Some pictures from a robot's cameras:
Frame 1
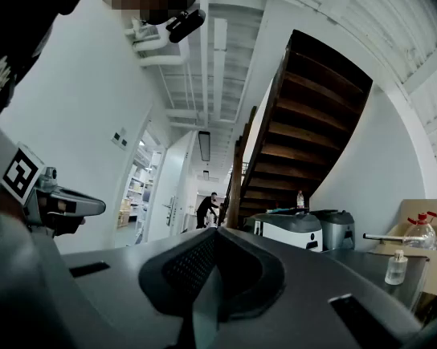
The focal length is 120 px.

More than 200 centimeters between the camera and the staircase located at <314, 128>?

no

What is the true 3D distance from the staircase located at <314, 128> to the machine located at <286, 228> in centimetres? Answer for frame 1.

127

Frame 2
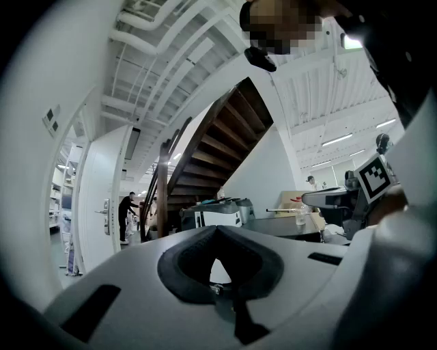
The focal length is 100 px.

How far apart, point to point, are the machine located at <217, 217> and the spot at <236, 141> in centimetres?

132

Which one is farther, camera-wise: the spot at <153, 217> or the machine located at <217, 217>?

spot at <153, 217>

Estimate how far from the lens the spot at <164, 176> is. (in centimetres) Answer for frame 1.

175

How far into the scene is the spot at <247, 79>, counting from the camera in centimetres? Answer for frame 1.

106

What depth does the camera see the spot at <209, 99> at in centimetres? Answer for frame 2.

118

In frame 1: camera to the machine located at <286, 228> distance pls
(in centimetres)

73

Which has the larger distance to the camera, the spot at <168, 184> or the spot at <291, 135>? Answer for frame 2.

spot at <291, 135>

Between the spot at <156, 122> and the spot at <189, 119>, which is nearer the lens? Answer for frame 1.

spot at <156, 122>

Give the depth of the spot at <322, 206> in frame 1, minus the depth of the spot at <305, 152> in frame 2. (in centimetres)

-170

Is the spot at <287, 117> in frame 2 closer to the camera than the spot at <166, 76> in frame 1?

no

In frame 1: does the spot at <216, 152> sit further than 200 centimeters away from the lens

yes

